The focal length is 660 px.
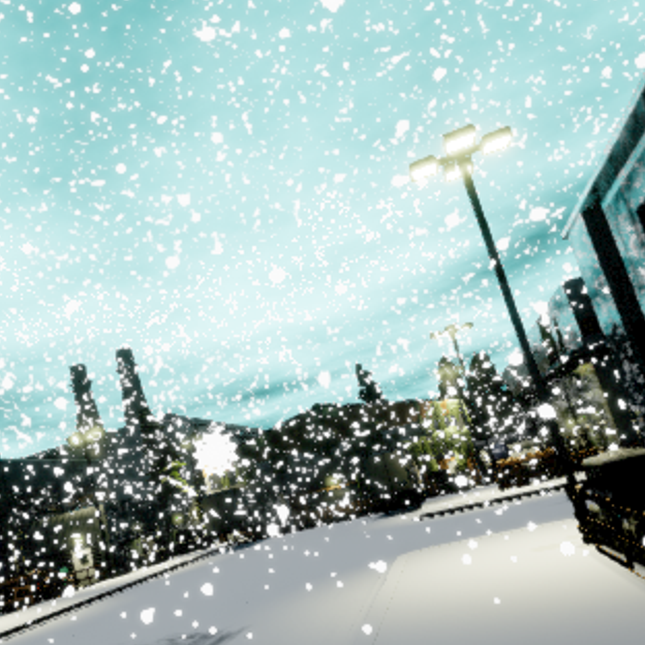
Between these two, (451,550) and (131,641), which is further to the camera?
(451,550)

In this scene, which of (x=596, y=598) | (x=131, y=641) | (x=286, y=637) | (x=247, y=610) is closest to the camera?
(x=596, y=598)

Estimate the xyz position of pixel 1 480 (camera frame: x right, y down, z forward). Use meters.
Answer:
(-22.59, 11.20, 42.14)

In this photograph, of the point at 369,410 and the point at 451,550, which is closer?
the point at 451,550

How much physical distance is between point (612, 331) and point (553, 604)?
4.48 meters

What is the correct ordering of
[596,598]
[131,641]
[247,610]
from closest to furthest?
[596,598] → [131,641] → [247,610]

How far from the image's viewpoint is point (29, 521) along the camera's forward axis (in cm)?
4215

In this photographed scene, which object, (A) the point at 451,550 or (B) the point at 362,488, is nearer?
(A) the point at 451,550

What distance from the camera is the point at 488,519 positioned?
28150 mm

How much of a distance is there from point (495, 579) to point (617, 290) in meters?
7.39

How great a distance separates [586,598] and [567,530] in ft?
27.0

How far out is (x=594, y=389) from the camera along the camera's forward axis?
44.3 meters

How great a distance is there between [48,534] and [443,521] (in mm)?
26984

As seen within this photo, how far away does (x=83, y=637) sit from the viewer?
18.7 metres

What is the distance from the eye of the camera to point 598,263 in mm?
8599

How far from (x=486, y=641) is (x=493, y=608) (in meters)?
1.97

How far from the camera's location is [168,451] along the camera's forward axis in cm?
6227

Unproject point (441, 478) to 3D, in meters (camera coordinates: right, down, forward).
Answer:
(8.50, 12.26, 52.28)

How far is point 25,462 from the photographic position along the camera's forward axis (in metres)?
47.6

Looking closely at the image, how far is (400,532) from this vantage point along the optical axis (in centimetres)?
3131

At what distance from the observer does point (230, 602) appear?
778 inches

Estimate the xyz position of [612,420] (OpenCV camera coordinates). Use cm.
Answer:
(1582, 597, 4125)

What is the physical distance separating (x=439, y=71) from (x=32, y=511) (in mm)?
46764
